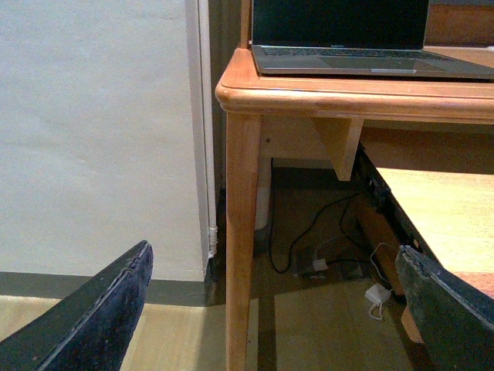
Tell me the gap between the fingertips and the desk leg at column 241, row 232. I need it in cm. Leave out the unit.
31.9
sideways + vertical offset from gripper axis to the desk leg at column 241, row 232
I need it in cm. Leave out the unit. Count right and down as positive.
[-1.6, 18.9]
